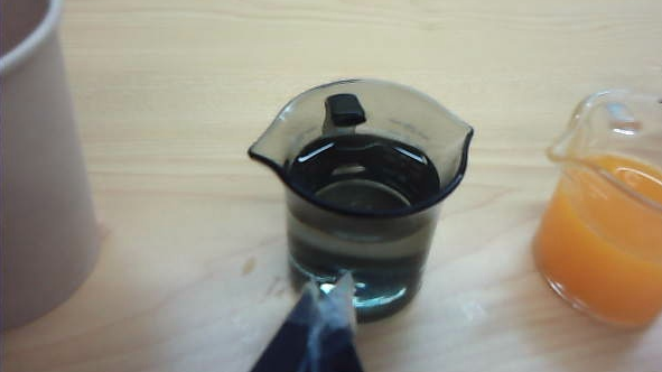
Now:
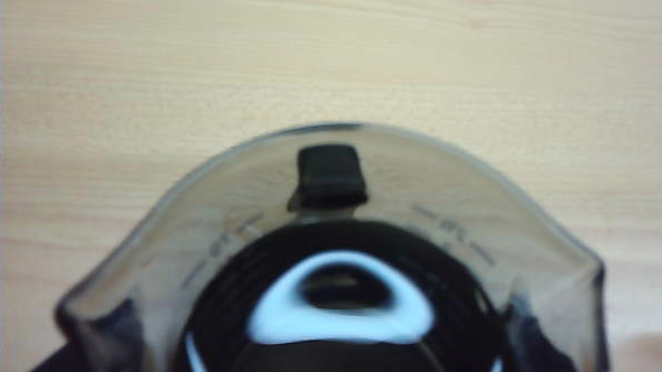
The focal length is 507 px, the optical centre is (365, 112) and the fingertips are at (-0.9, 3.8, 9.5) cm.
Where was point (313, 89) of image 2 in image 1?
[319, 78]
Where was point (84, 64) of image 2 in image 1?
[163, 70]
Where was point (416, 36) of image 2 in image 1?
[387, 38]
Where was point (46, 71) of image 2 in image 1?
[139, 76]
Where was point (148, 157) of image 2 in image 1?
[221, 125]
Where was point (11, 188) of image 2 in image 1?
[140, 147]
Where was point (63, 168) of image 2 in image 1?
[169, 134]
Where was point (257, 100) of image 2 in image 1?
[283, 87]
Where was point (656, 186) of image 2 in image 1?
[546, 125]
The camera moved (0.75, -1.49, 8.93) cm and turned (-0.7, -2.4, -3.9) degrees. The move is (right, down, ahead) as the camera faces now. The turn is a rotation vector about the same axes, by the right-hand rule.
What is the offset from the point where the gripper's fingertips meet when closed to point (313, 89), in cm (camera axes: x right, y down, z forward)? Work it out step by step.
Same point in image 1: (319, 78)
Lens distortion: small
Without the rotation = (319, 78) rotated by (0.7, 2.4, 3.9) degrees = (343, 70)
Shift in x = 343 − 313 = 30 px
Pixels from centre = 343 − 365 = -22 px
Depth = (focal length × move right − pixels from centre × move ahead) / shift = (507 × 0.75 − (-22) × 8.93) / 30 = (380.25 − (-196.46)) / 30 = 576.71 / 30 = 19.2 cm
Right of the camera = (x − centre x) × depth / focal length = (313 − 365) × 19.2 / 507 = -2.0 cm
Down from the camera = (y − centre y) × depth / focal length = (89 − 112) × 19.2 / 507 = -0.9 cm
Offset = (right, down, depth) − fingertips = (-2.0, -0.9, 19.2) − (-0.9, 3.8, 9.5) = (-1.1, -4.7, 9.7) cm
Is that point where the fingertips would close? no
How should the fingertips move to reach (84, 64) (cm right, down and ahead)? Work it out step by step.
Same point in image 1: (163, 70)
Lens distortion: small
Without the rotation = (163, 70) rotated by (0.7, 2.4, 3.9) degrees = (190, 52)
Shift in x = 190 − 84 = 106 px
Pixels from centre = 190 − 365 = -175 px
Depth = (focal length × move right − pixels from centre × move ahead) / shift = (507 × 0.75 − (-175) × 8.93) / 106 = (380.25 − (-1562.75)) / 106 = 1943 / 106 = 18.3 cm
Right of the camera = (x − centre x) × depth / focal length = (84 − 365) × 18.3 / 507 = -10.1 cm
Down from the camera = (y − centre y) × depth / focal length = (64 − 112) × 18.3 / 507 = -1.7 cm
Offset = (right, down, depth) − fingertips = (-10.1, -1.7, 18.3) − (-0.9, 3.8, 9.5) = (-9.2, -5.5, 8.8) cm
Is that point where the fingertips would close? no
